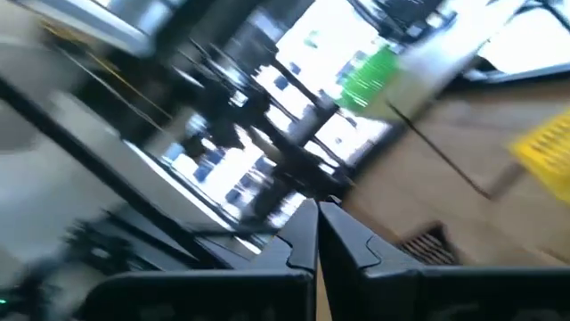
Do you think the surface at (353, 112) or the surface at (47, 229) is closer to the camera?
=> the surface at (353, 112)
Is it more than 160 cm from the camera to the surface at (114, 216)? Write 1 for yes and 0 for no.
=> 1
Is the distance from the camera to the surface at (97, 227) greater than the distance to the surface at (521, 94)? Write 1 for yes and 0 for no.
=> 1
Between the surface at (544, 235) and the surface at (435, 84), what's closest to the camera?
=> the surface at (544, 235)
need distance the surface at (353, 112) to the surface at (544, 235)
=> 39.7 cm
